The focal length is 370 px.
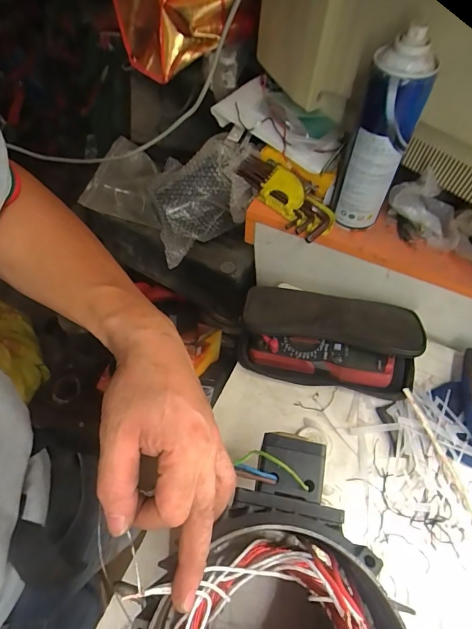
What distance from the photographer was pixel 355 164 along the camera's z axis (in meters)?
0.435

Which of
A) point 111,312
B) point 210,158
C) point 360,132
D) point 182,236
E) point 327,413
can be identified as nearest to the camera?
point 111,312

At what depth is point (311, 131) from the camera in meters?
0.505

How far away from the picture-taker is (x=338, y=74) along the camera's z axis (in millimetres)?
732

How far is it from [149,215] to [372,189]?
15.39 inches

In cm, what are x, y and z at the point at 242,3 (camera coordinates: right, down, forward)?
(1.0, -48.3, 57.5)

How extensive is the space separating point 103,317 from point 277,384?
30.2 centimetres

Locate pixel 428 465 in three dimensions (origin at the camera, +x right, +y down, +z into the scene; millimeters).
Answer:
(232, 182, 446)

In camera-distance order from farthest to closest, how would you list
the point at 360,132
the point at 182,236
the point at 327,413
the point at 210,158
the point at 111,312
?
the point at 182,236, the point at 210,158, the point at 327,413, the point at 360,132, the point at 111,312

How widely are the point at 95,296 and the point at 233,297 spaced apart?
41.1 centimetres

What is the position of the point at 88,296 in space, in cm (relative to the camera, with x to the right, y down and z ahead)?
(-11.0, -1.3, 27.7)

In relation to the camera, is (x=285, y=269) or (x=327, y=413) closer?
(x=327, y=413)

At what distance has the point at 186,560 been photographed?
22.4 cm

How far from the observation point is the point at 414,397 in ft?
1.588

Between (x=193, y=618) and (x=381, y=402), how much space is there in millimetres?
344

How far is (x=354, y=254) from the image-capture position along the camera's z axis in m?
0.502

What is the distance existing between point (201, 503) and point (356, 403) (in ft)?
1.049

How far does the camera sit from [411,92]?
35.6 cm

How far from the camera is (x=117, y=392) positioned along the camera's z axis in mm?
238

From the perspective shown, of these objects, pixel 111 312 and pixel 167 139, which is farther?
pixel 167 139

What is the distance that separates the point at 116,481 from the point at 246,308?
0.305 meters

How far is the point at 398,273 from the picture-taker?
19.38 inches
